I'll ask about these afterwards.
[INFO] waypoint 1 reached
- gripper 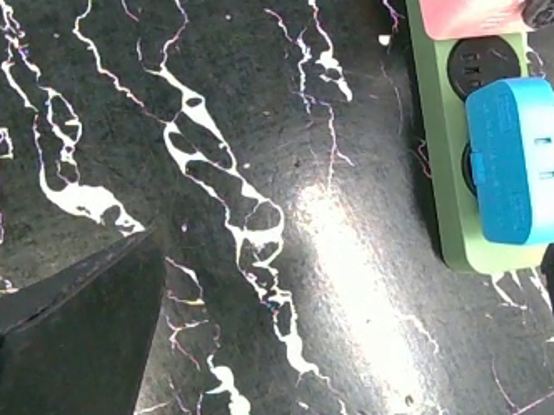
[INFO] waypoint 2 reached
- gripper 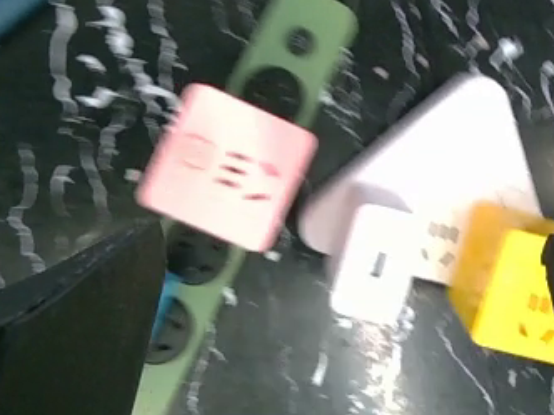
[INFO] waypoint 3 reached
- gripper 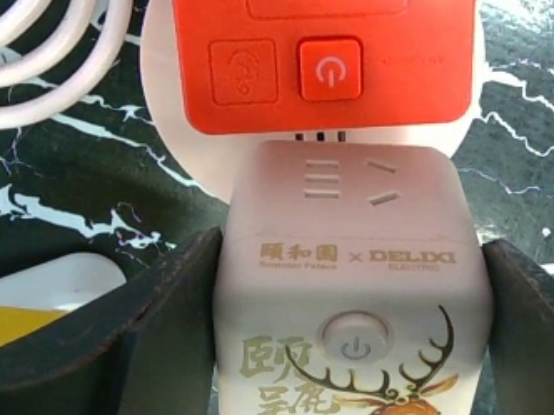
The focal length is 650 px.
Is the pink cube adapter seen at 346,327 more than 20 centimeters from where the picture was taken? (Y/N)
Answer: N
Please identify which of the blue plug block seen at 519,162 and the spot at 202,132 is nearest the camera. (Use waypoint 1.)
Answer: The blue plug block seen at 519,162
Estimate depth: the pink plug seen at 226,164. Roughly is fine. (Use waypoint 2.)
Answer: ~29 centimeters
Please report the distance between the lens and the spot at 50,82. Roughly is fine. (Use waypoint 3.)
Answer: ~22 centimeters
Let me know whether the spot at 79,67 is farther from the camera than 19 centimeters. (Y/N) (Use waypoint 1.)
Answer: Y
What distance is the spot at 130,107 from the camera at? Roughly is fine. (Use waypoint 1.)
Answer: ~30 centimeters
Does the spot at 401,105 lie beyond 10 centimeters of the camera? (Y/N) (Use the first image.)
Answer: Y
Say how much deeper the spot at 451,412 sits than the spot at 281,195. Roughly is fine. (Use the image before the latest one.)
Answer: ~9 centimeters
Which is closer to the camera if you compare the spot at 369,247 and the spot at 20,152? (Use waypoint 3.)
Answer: The spot at 369,247
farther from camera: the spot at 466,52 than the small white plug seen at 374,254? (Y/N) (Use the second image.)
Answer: Y
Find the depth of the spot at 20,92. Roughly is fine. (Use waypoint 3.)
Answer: ~22 centimeters
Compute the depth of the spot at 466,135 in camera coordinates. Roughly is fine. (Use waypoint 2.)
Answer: ~34 centimeters
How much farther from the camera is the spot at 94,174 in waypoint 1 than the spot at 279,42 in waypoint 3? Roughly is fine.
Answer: 17 centimeters
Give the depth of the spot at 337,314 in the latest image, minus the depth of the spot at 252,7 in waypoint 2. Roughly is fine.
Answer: -26 centimeters
